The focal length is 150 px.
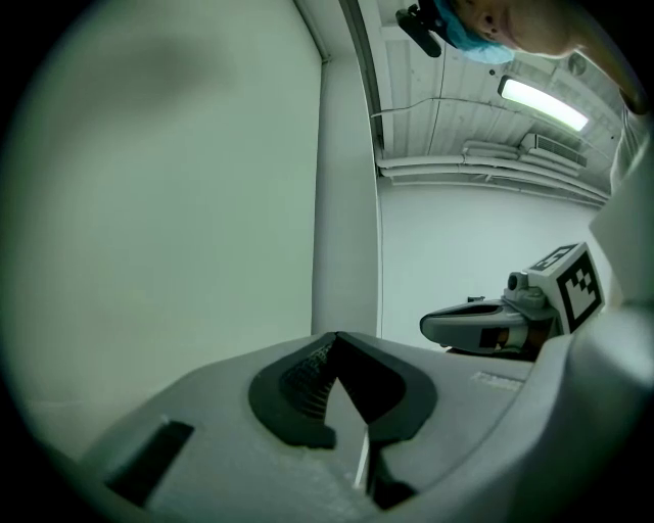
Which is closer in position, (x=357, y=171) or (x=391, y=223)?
(x=357, y=171)

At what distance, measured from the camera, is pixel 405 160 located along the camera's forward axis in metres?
1.335

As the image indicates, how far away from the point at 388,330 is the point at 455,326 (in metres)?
1.830

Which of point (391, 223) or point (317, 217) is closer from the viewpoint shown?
point (317, 217)

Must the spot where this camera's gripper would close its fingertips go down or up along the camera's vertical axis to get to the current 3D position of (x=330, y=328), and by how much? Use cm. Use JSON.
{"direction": "down", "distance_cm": 9.6}

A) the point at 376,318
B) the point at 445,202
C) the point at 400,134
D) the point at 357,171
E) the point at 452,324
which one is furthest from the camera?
the point at 445,202

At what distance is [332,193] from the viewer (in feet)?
1.215

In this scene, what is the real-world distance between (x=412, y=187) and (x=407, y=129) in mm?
712

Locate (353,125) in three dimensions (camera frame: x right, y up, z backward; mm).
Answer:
(69, 422, -382)

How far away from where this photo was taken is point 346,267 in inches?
13.05

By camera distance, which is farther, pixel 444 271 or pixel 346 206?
pixel 444 271

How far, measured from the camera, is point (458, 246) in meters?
1.535

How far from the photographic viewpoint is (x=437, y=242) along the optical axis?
5.294 ft

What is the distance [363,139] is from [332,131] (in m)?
0.117

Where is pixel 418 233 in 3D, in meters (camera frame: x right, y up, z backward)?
(1.048, 0.331, -1.680)

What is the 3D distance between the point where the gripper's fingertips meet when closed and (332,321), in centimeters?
22.9

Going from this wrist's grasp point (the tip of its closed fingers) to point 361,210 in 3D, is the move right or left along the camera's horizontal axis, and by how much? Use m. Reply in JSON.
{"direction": "right", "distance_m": 0.062}

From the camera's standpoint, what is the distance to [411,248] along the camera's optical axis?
168.7 centimetres

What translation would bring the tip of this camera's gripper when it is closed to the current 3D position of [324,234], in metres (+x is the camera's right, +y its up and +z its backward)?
(-0.023, 0.117, -0.252)

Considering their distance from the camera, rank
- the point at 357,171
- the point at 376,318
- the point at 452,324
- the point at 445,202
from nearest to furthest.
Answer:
the point at 452,324 < the point at 376,318 < the point at 357,171 < the point at 445,202

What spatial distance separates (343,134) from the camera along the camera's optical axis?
1.271 ft

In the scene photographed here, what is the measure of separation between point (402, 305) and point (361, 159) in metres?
1.698

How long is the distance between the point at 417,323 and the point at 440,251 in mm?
888

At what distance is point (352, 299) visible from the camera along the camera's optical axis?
318mm

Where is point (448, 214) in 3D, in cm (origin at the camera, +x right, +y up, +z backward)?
(145.3, 58.4, -159.2)

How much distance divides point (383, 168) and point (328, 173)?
1.471 m

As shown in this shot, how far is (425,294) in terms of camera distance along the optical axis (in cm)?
160.1
